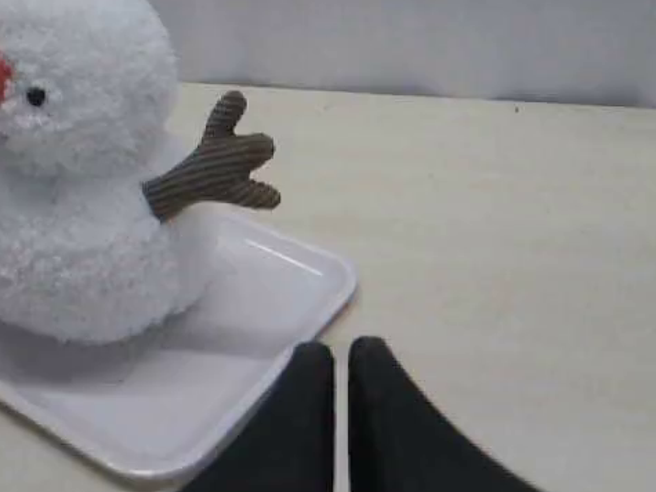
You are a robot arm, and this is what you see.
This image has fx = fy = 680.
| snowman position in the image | (54, 162) |
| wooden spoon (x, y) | no wooden spoon in this image |
